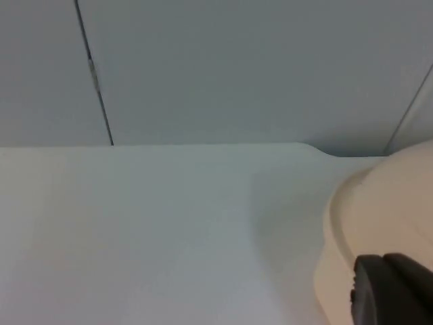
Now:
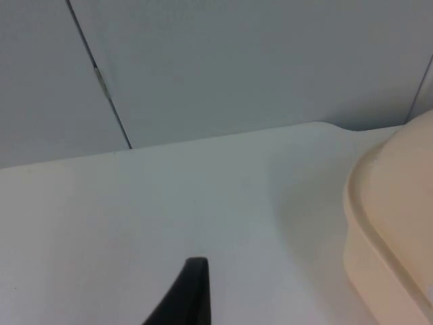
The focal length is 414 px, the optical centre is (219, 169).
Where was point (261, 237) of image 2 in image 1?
[235, 250]
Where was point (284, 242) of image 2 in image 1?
[257, 257]
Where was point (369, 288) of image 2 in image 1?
[337, 311]
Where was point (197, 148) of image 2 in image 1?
[180, 153]
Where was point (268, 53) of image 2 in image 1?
[263, 68]
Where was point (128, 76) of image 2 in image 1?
[121, 71]
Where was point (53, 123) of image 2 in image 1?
[36, 109]
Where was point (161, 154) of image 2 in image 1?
[143, 155]
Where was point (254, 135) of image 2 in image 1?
[238, 147]
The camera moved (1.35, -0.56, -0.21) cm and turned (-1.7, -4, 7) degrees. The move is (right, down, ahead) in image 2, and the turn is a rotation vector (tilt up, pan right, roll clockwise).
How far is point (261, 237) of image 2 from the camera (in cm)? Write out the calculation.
Match in image 1: (235, 250)
Lens distortion: small
Corrected for the turn = (235, 250) rotated by (1.7, 4, -7) degrees = (273, 233)
Shift in x = 273 - 261 = 12 px
Pixels from centre = 273 - 219 = 54 px
Depth = (focal length * move right - pixels from centre * move ahead) / shift = (414 * 1.35 - 54 * (-0.21)) / 12 = (558.9 - (-11.34)) / 12 = 570.24 / 12 = 47.5 cm
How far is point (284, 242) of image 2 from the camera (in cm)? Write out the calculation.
Match in image 1: (257, 257)
Lens distortion: small
Corrected for the turn = (257, 257) rotated by (1.7, 4, -7) degrees = (296, 238)
Shift in x = 296 - 284 = 12 px
Pixels from centre = 296 - 219 = 77 px
Depth = (focal length * move right - pixels from centre * move ahead) / shift = (414 * 1.35 - 77 * (-0.21)) / 12 = (558.9 - (-16.17)) / 12 = 575.07 / 12 = 47.9 cm
